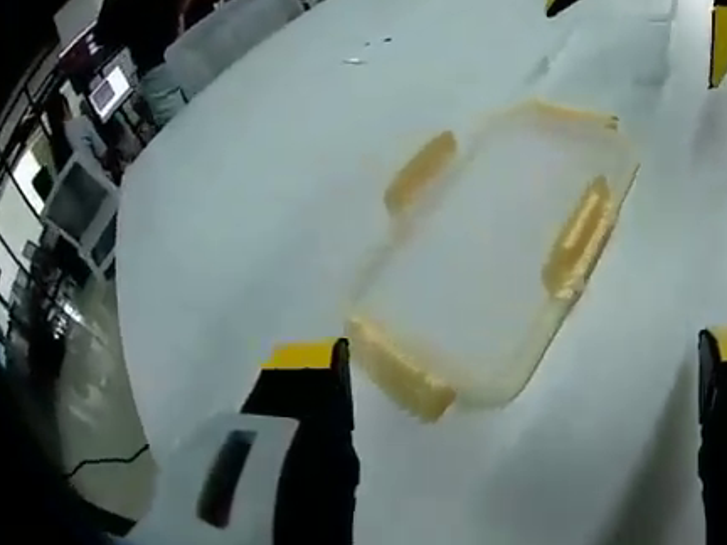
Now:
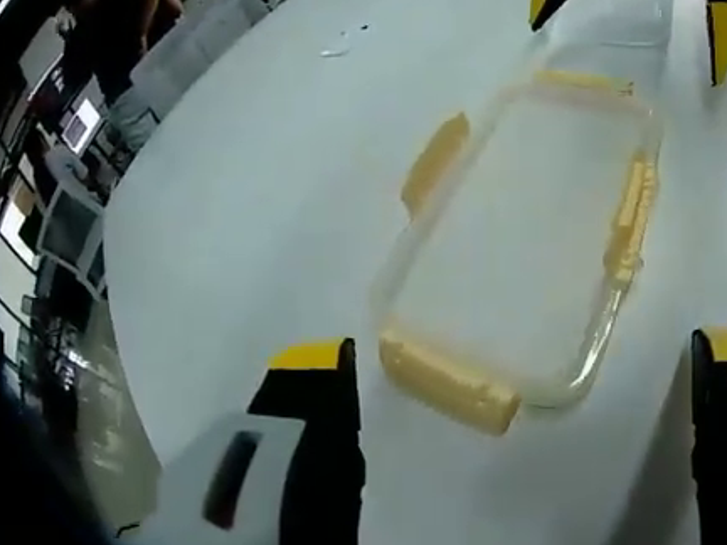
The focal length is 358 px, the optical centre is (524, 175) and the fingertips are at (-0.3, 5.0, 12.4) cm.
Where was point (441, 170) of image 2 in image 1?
[425, 183]
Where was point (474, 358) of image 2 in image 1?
[422, 352]
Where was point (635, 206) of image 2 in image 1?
[586, 231]
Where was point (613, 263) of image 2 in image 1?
[554, 283]
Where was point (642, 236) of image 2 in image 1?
[592, 261]
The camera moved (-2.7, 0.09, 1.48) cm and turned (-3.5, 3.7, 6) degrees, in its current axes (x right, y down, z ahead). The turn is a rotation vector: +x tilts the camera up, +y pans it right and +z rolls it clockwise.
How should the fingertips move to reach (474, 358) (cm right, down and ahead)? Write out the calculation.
Match in image 1: (422, 352)
Lens distortion: too large to triangulate
Depth ≈ 13.6 cm
Right of the camera ≈ -2.1 cm
Down from the camera ≈ 7.8 cm
Offset = (right, down, depth) - fingertips = (-2.1, 7.8, 13.6) - (-0.3, 5.0, 12.4) = (-1.8, 2.8, 1.2) cm
Would closing now pinch that exact spot? no
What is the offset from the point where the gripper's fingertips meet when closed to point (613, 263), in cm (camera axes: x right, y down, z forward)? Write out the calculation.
Match in image 1: (554, 283)
Lens distortion: small
Without the rotation = (554, 283) rotated by (3.5, -3.7, -6) degrees = (540, 257)
Shift in x = 540 - 613 = -73 px
Pixels from centre = 540 - 524 = 16 px
Depth = (focal length * move right - pixels from centre * move ahead) / shift = (358 * (-2.7) - 16 * 1.48) / (-73) = (-966.6 - 23.68) / (-73) = -990.28 / (-73) = 13.6 cm
Right of the camera ≈ 3.5 cm
Down from the camera ≈ 3.5 cm
Offset = (right, down, depth) - fingertips = (3.5, 3.5, 13.6) - (-0.3, 5.0, 12.4) = (3.8, -1.5, 1.2) cm
Would closing now pinch that exact spot? maybe
